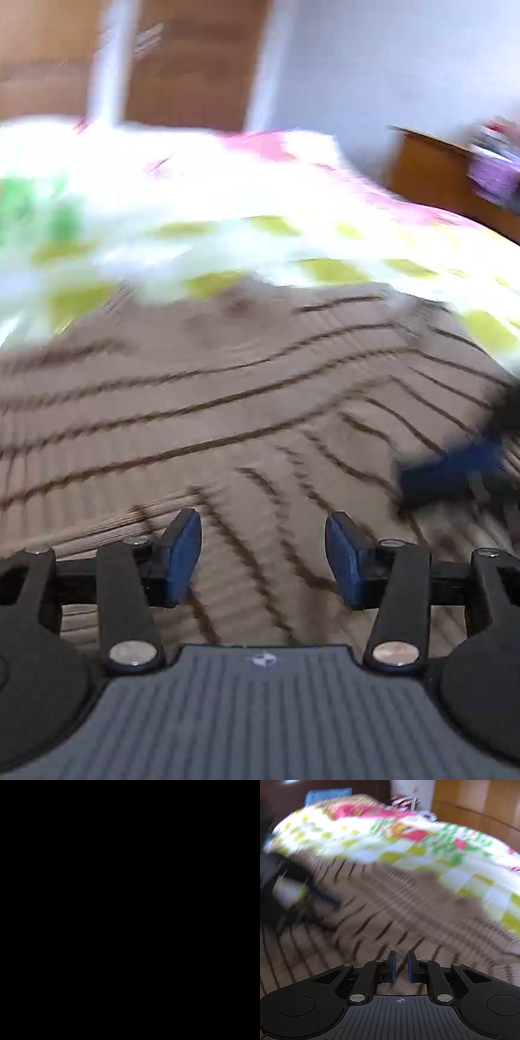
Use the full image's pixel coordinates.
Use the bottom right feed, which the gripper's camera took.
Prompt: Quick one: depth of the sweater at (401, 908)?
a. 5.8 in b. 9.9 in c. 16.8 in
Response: b. 9.9 in

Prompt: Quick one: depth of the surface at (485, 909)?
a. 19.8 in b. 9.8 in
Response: b. 9.8 in

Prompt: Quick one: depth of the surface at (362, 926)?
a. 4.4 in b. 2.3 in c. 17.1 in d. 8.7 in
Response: d. 8.7 in

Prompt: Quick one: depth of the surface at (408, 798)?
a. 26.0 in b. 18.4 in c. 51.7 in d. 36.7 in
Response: c. 51.7 in

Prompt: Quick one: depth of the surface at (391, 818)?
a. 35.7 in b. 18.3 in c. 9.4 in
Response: a. 35.7 in

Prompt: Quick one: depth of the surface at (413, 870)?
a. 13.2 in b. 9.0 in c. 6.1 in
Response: a. 13.2 in

